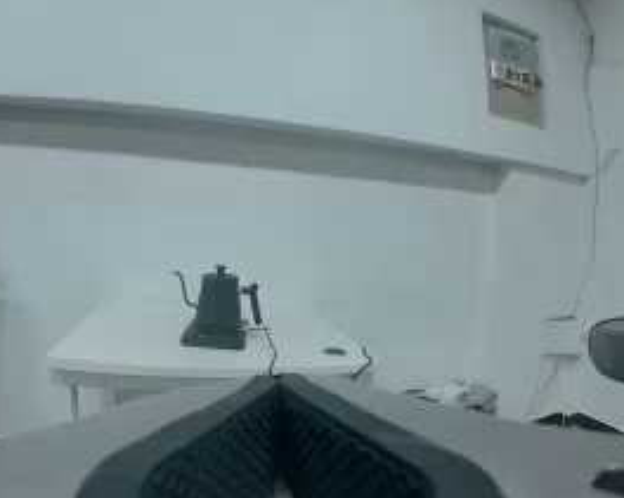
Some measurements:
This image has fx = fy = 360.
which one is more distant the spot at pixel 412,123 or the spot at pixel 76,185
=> the spot at pixel 412,123
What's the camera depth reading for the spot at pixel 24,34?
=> 87.6 centimeters
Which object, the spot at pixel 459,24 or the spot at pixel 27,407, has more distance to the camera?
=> the spot at pixel 459,24
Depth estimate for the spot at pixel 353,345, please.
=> 106.1 centimeters
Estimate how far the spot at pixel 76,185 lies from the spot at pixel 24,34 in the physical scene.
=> 59.2 centimeters
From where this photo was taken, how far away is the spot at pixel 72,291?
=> 116.8 centimeters
